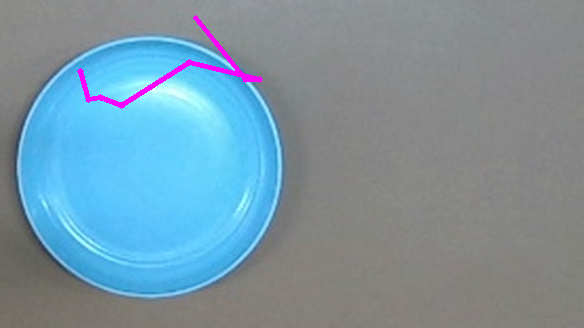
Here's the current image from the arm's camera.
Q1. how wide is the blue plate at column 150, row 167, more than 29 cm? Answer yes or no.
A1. no

